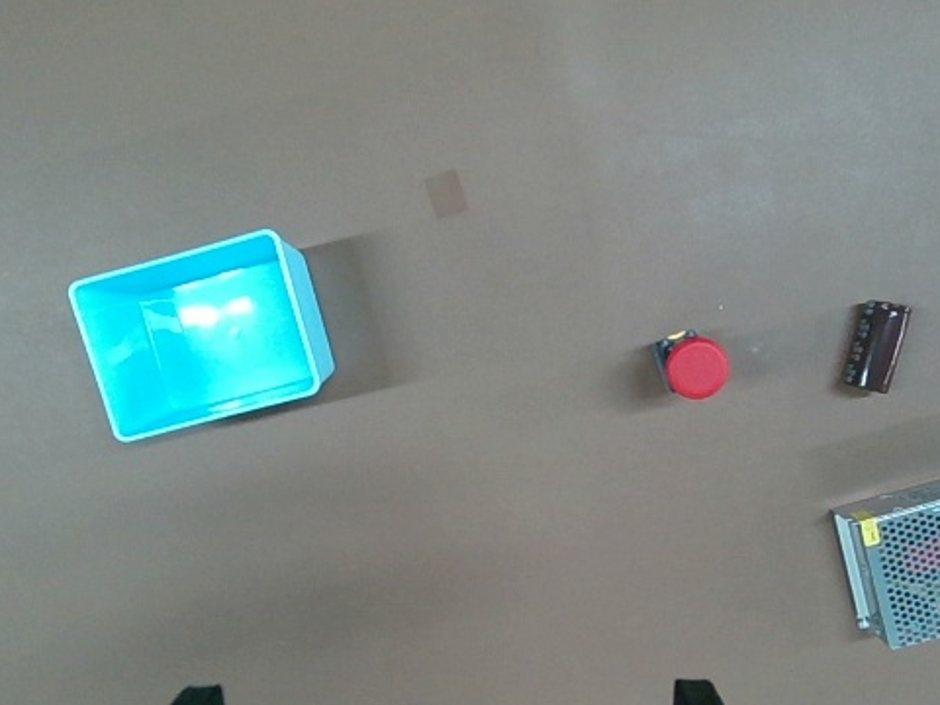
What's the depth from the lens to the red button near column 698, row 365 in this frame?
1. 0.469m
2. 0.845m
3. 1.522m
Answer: 1
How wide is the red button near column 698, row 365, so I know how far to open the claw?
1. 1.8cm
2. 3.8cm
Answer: 2
